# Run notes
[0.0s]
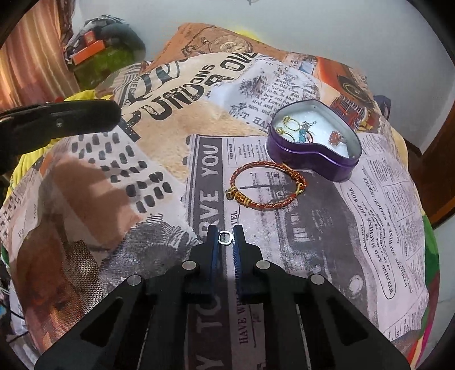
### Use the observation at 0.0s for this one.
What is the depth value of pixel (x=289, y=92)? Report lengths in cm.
21.0

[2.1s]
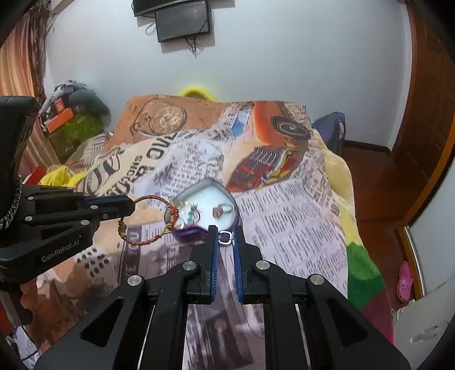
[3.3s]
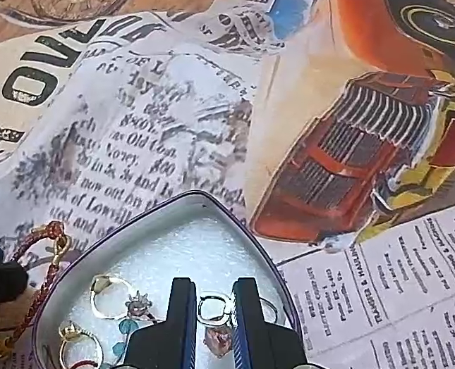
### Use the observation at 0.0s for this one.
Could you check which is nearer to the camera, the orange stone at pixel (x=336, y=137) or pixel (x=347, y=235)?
pixel (x=347, y=235)

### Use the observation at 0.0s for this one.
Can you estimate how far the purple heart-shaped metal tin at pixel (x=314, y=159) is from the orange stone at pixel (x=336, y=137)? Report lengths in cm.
4.6

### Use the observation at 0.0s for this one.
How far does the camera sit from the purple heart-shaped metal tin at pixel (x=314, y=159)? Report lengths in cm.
15.0

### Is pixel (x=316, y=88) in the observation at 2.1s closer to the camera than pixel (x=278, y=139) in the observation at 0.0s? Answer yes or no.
no

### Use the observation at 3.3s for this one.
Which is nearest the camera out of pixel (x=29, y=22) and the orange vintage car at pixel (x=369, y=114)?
orange vintage car at pixel (x=369, y=114)

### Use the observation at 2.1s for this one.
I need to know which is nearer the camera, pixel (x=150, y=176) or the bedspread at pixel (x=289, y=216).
bedspread at pixel (x=289, y=216)

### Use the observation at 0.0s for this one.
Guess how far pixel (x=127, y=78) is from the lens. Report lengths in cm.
72.5

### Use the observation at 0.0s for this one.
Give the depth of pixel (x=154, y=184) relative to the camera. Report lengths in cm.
13.4

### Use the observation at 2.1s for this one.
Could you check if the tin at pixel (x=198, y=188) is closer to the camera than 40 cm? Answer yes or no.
yes

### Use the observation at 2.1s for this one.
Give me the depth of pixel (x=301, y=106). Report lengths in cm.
61.6

